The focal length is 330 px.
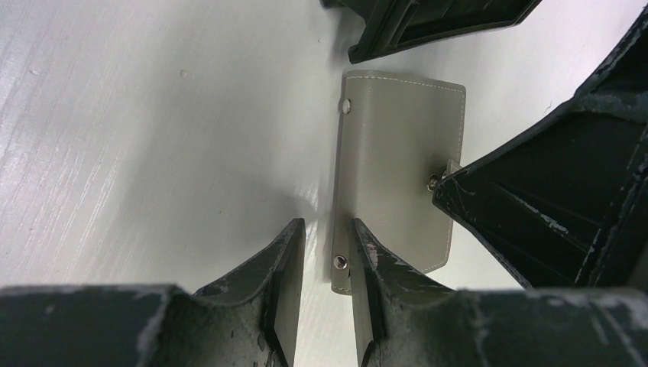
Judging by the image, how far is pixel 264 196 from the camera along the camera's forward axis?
0.458 ft

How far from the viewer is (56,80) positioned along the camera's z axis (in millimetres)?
95

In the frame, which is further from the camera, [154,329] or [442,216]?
[442,216]

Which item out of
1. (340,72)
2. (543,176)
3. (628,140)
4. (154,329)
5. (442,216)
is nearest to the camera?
(154,329)

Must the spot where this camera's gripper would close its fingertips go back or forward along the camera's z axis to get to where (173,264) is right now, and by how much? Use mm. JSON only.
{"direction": "back", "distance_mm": 27}

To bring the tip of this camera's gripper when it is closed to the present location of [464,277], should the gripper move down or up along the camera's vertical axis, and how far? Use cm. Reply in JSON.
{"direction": "down", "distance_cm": 5.1}

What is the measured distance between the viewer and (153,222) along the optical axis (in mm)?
116

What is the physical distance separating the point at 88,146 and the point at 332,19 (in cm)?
10.8

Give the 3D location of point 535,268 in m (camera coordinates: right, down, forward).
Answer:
(0.067, 0.028, 0.107)

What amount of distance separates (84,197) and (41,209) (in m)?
0.011

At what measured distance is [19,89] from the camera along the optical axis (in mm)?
91

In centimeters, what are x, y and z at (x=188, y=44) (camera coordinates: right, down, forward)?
(-4.9, -4.9, 11.4)

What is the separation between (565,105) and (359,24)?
0.318ft

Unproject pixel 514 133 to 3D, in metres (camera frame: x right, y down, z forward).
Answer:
(0.145, -0.040, 0.256)

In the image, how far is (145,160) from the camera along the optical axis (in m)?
0.112

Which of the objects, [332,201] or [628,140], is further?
[332,201]

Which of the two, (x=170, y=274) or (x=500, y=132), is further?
(x=500, y=132)

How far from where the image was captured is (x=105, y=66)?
101 mm

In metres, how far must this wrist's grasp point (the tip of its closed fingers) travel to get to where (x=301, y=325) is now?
0.053

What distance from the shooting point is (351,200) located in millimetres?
155

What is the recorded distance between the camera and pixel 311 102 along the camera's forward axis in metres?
0.146

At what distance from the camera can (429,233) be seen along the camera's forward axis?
0.177 m

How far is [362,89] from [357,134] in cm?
2.0

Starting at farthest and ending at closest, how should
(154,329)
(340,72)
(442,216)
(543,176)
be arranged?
(442,216) → (340,72) → (543,176) → (154,329)

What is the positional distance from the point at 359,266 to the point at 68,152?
9.5cm

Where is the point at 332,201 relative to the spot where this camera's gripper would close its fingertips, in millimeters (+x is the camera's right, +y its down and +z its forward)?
(4, -10, 12)

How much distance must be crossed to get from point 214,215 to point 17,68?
2.80 inches
